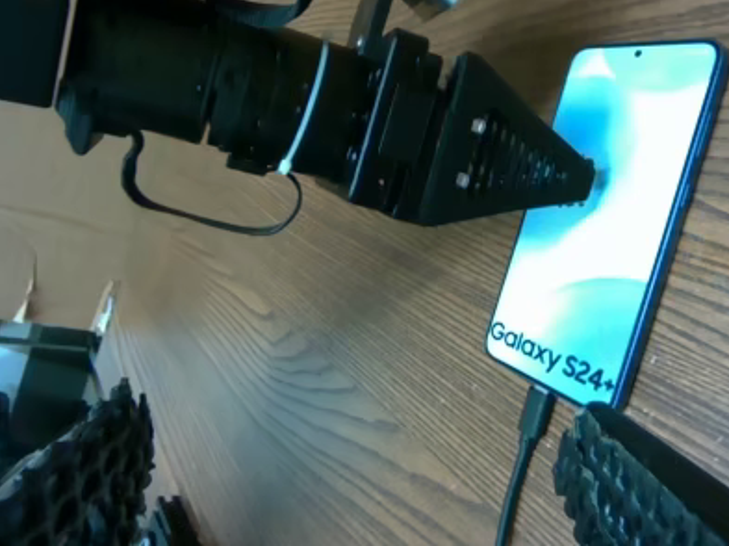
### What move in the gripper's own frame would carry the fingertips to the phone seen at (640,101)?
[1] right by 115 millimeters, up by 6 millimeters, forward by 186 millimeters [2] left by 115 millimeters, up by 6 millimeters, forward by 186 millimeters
1

